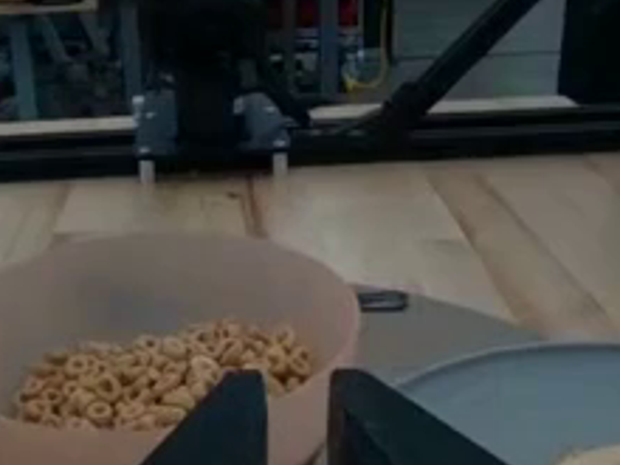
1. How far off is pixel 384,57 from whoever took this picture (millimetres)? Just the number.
4866
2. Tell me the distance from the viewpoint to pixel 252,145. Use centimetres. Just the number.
74.2
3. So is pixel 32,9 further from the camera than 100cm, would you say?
Yes.
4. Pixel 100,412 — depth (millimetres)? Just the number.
360
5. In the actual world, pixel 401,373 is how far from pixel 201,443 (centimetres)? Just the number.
37.9
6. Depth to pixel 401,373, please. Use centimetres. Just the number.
45.4
